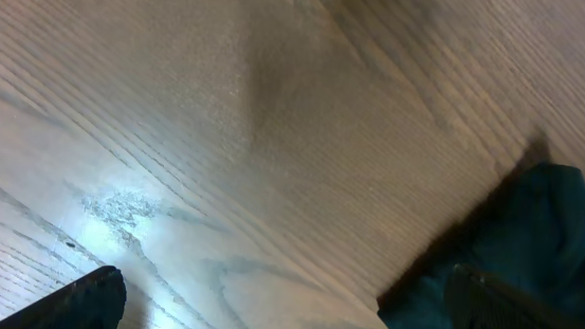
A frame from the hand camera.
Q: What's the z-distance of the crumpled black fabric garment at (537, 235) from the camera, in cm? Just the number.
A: 31.7
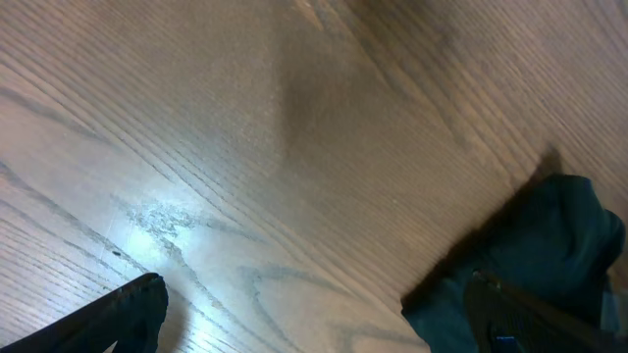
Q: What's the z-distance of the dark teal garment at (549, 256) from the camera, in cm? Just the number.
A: 31.6
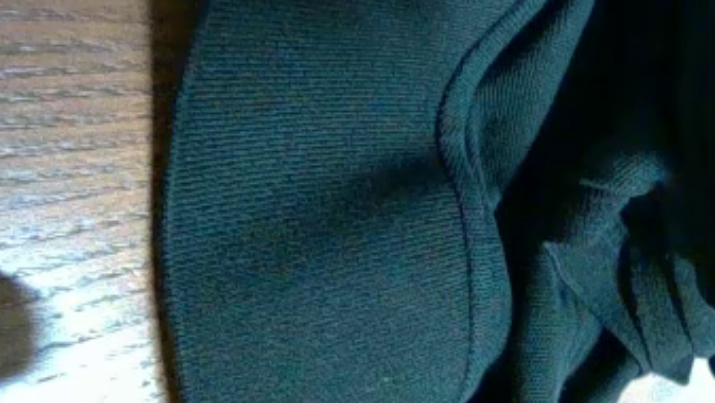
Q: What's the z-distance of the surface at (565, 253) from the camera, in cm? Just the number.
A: 16.0
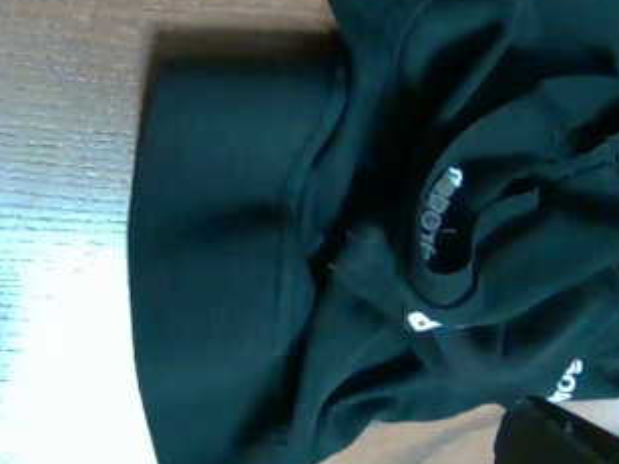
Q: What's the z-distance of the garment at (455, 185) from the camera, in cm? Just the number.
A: 25.2
